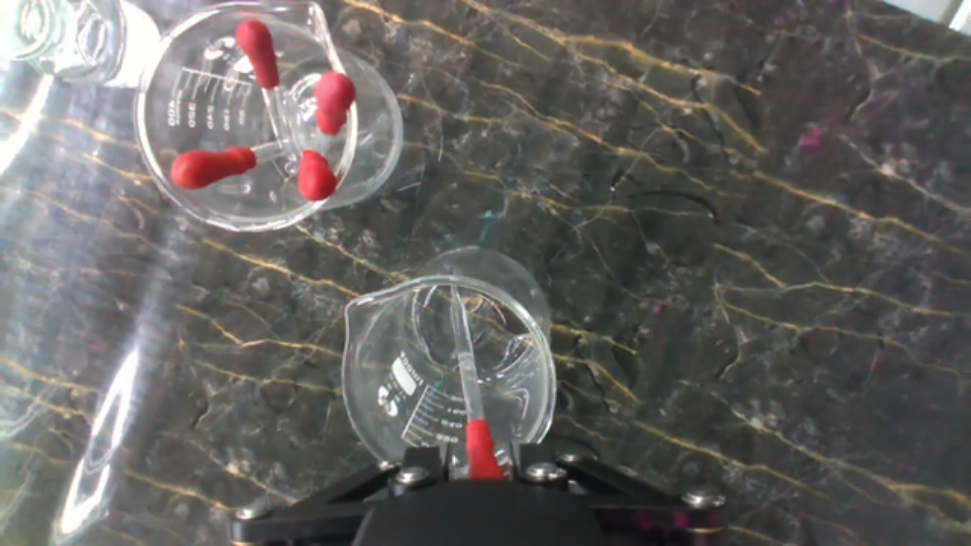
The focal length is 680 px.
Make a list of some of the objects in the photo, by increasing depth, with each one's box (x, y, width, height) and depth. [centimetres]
clear glass beaker: [137, 2, 267, 229]; 28.4 cm
clear glass beaker: [343, 247, 212, 222]; 32.6 cm

